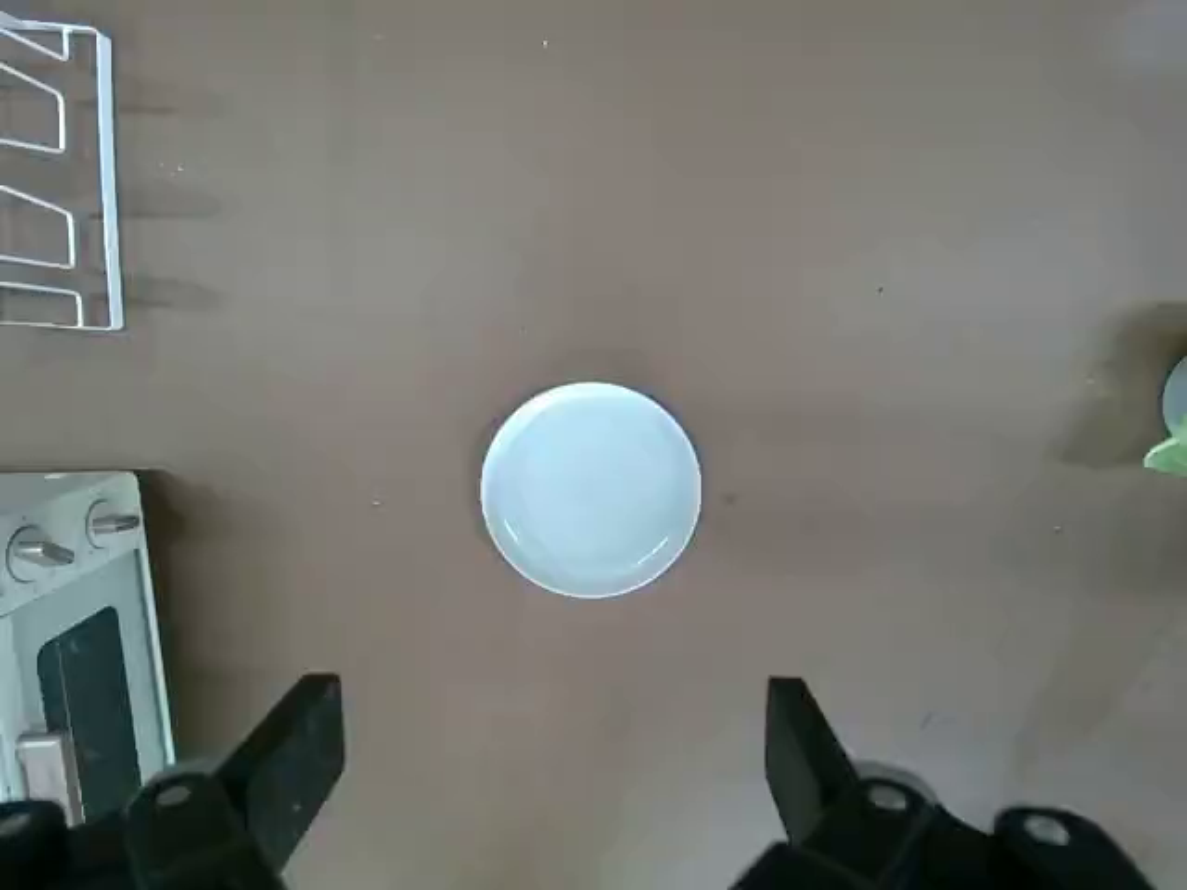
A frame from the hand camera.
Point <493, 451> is 17 millimetres above the table.
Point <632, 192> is 0 millimetres above the table.
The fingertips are 466 millimetres off the table.
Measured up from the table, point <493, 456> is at 17 millimetres.
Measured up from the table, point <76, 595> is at 112 millimetres.
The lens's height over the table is 611 millimetres.
